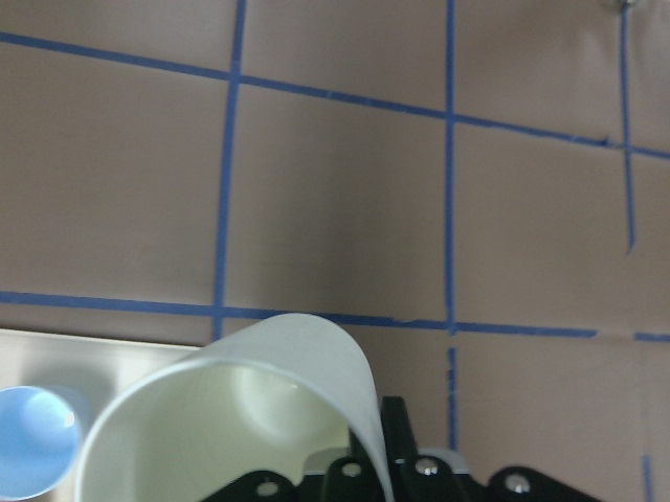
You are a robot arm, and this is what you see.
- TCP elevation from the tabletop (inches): 11.8
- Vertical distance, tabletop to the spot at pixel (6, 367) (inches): 1.0
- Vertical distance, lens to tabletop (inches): 18.1
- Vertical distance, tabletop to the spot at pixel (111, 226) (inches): 0.0
